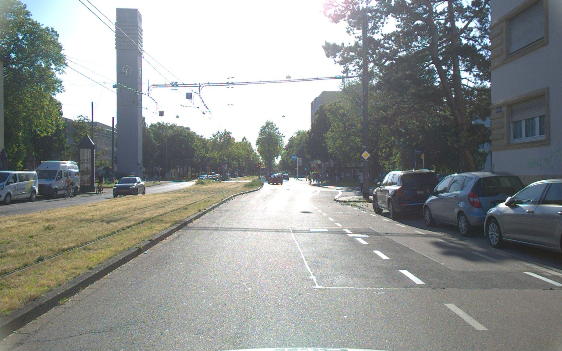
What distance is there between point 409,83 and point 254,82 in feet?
31.9

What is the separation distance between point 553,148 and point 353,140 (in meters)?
38.8

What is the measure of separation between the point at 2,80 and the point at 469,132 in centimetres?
4381

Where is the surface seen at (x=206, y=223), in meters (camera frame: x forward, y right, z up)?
(14.88, -2.49, -1.51)

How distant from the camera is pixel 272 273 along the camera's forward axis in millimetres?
7251

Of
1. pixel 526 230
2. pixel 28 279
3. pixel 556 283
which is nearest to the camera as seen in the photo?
pixel 28 279

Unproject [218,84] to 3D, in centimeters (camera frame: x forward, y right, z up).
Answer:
(2943, -419, 524)

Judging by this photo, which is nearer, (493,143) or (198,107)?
(493,143)

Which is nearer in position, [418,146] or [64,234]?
[64,234]

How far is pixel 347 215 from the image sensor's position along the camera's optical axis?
61.4ft

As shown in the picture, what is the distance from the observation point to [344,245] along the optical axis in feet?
33.2

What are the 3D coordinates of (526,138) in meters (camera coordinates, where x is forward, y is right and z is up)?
(17.09, 8.72, 1.17)

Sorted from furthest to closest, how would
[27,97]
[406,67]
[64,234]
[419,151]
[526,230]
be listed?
[27,97]
[419,151]
[406,67]
[64,234]
[526,230]

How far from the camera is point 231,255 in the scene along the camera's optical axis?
880cm

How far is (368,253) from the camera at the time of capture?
9.27 metres

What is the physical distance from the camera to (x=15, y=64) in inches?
2078

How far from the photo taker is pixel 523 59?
55.3ft

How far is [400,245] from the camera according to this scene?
1050cm

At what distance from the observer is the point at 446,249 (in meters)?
9.92

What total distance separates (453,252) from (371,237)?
239cm

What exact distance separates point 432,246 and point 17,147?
78.7 meters

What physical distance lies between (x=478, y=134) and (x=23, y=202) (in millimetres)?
29686

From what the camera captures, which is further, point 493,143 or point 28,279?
point 493,143
